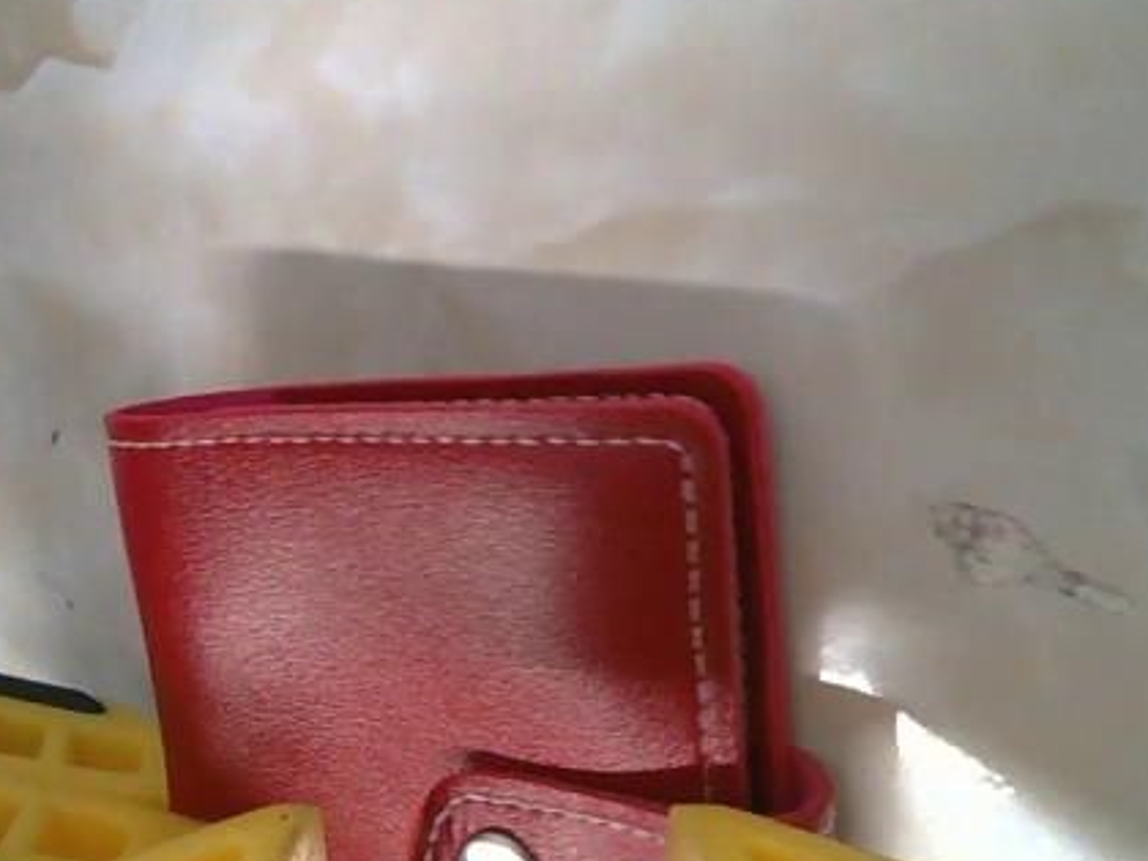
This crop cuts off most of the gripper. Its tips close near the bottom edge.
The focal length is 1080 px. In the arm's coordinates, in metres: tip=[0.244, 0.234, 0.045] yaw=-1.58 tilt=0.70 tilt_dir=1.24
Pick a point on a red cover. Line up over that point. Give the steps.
Red cover: pixel (449, 610)
Spot straight below the gripper: (610, 769)
Gap right in the image ≈ -0.018 m
Gap up in the image ≈ 0.013 m
Image right, in the arm's axes = (cos(yaw), sin(yaw)) = (cos(-1.58), sin(-1.58)) = (-0.009, -1.000)
Image up, in the arm's axes = (-sin(yaw), cos(yaw)) = (1.000, -0.009)
Move = gap right * image right + gap up * image up = -0.018 * (-0.009, -1.000) + 0.013 * (1.000, -0.009) = (0.013, 0.018) m
Target = tip + move = (0.244, 0.234) + (0.013, 0.018) = (0.257, 0.252) m
Length of the move = sqrt(0.013^2 + 0.018^2) = 0.022 m
Lined up before the move (within 0.02 m)? 0.022 >= 0.02, so no
